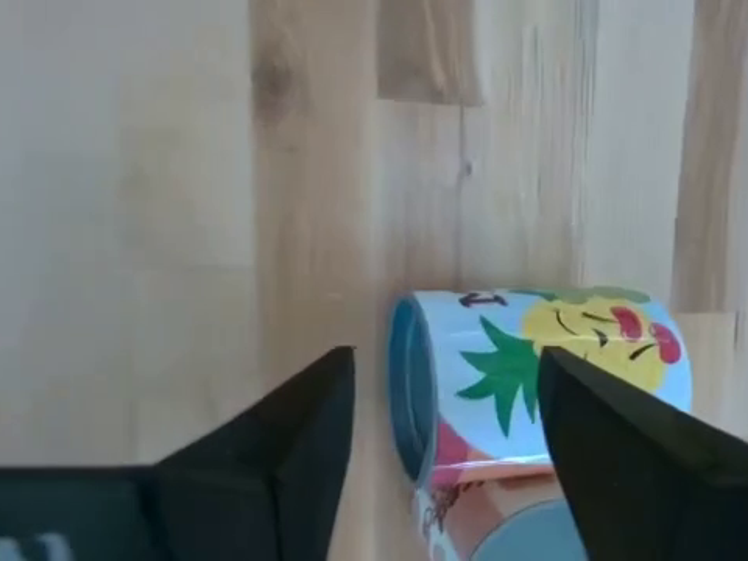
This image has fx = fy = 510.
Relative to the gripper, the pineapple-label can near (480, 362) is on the right.
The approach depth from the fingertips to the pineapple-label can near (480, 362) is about 1 in.
